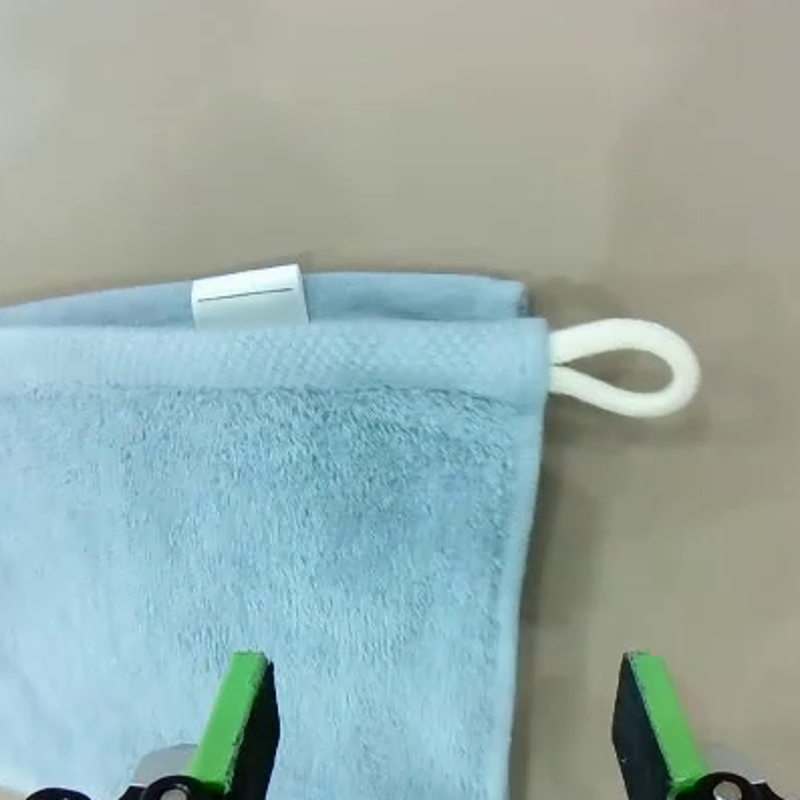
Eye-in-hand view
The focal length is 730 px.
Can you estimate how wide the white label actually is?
1.3 cm
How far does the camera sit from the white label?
17.4 cm
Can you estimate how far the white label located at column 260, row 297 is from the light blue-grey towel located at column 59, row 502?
9.5 cm
